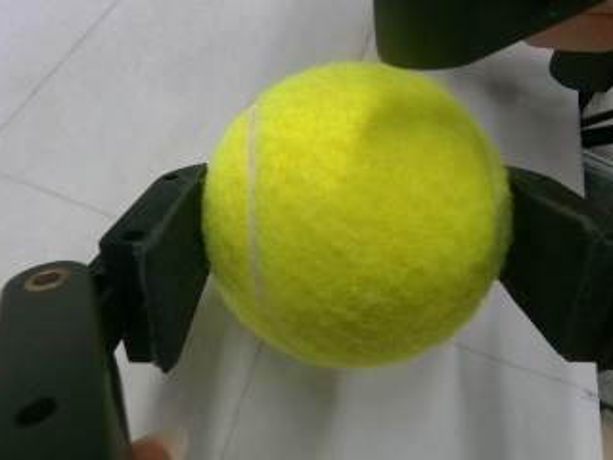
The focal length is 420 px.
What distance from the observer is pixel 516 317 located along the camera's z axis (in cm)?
13.7

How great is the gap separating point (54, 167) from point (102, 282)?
0.07 metres

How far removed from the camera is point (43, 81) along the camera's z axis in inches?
5.35

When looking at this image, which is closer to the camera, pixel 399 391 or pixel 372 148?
pixel 372 148

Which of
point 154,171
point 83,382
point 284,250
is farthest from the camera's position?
point 154,171

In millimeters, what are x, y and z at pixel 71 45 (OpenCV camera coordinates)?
(-80, -64, 145)

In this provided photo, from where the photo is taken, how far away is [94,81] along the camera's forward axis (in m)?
0.14

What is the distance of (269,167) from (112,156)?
0.08 m

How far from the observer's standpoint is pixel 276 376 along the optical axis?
11.1 cm

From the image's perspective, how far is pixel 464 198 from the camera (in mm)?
68

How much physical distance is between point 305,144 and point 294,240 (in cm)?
1.5

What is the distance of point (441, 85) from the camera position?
0.596 feet

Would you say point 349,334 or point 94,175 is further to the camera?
point 94,175

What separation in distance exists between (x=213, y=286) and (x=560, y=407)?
4.43 inches

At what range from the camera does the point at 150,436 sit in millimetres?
98

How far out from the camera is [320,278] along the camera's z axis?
0.217ft

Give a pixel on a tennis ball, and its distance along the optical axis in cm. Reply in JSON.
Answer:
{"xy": [357, 211], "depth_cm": 6.4}

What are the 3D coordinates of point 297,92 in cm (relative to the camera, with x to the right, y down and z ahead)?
(-0.1, -2.4, 7.2)
